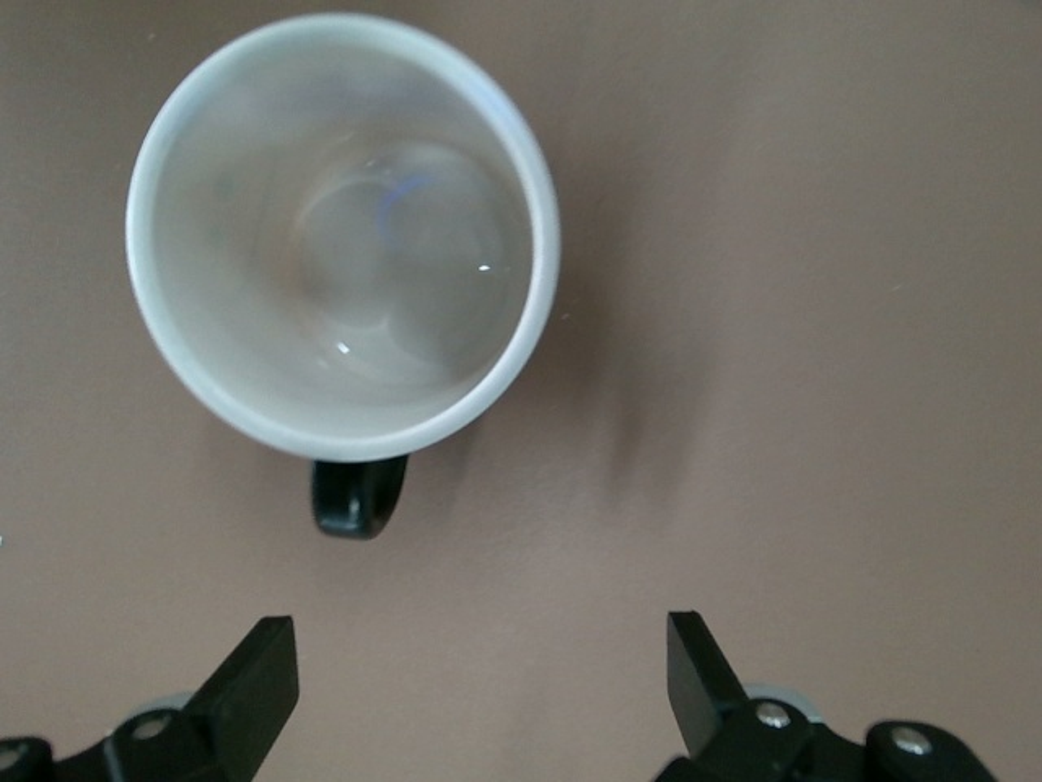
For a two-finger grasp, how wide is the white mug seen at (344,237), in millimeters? The white mug seen at (344,237) has a width of 103 mm.
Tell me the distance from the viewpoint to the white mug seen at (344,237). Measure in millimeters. Relative to the camera, the white mug seen at (344,237) sits at a depth of 213 mm.
